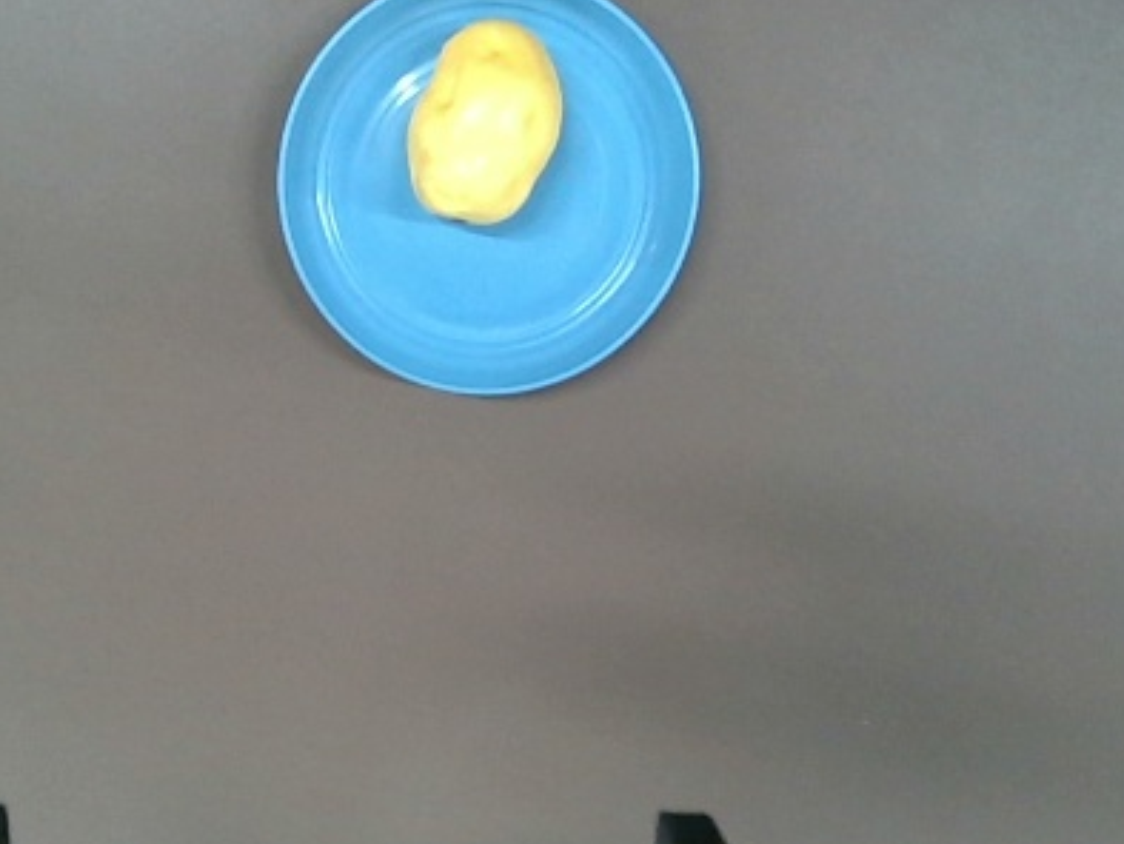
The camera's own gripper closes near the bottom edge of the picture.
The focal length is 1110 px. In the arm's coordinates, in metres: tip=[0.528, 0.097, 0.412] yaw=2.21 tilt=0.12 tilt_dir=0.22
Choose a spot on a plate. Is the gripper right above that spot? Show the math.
Plate: at (500, 309)
Spot straight below the gripper: (423, 377)
Gap right in the picture ~ 0.039 m
Gap up in the picture ~ 0.032 m
Picture right, in the arm's axes = (cos(yaw), sin(yaw)) = (cos(2.21), sin(2.21)) = (-0.597, 0.803)
Picture up, in the arm's axes = (-sin(yaw), cos(yaw)) = (-0.803, -0.597)
Move = gap right * picture right + gap up * picture up = 0.039 * (-0.597, 0.803) + 0.032 * (-0.803, -0.597) = (-0.049, 0.012) m
New position = tip + move = (0.528, 0.097) + (-0.049, 0.012) = (0.479, 0.109) m
Length of the move = sqrt((-0.049)**2 + 0.012**2) = 0.050 m
Lined up (within 0.02 m)? 0.050 >= 0.02, so no
